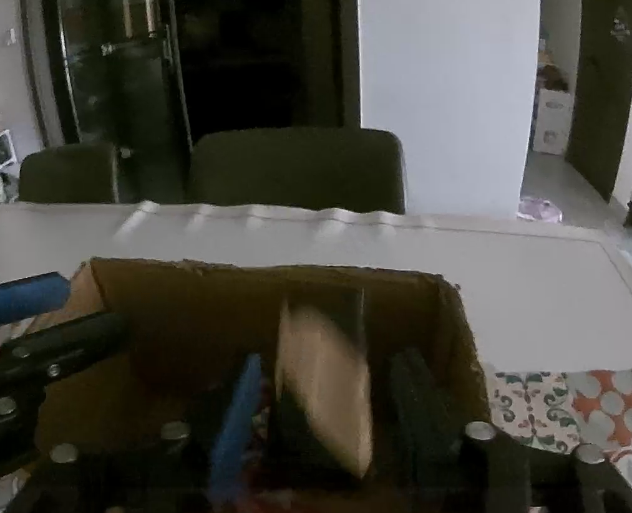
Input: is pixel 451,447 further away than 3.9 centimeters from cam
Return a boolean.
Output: true
